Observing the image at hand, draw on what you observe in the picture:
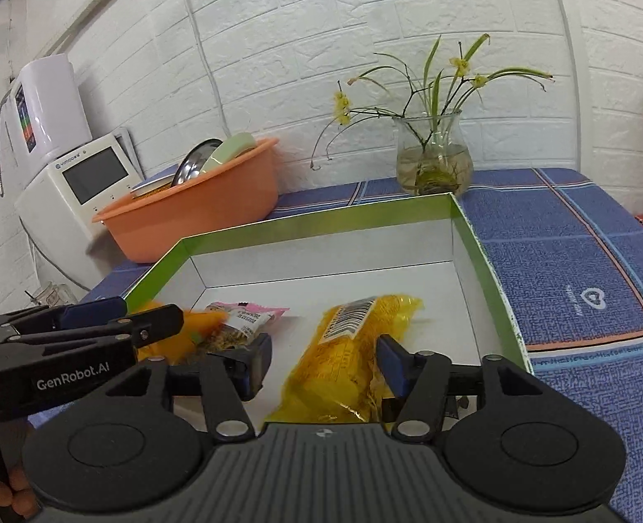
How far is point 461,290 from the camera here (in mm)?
238

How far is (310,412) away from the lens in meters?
0.121

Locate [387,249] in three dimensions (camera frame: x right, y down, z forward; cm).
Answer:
(6.1, -1.1, 27.9)

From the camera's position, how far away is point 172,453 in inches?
1.75

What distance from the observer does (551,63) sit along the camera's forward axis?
0.325 metres

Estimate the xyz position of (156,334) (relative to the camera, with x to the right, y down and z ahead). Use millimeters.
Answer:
(-89, 40, 147)

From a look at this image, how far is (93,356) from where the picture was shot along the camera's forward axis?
0.092 m

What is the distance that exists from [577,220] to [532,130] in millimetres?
229

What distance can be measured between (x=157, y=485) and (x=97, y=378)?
84 mm

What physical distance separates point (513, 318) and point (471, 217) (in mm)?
261

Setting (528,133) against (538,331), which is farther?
(528,133)

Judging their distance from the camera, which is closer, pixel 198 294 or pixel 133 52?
pixel 198 294

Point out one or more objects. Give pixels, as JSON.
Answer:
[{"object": "barcode", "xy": [349, 319]}]

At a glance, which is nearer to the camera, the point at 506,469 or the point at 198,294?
the point at 506,469

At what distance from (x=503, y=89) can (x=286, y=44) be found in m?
0.382

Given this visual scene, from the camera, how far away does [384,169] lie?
535mm

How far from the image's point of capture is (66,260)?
61.6 cm

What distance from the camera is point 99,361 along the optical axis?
0.309 ft
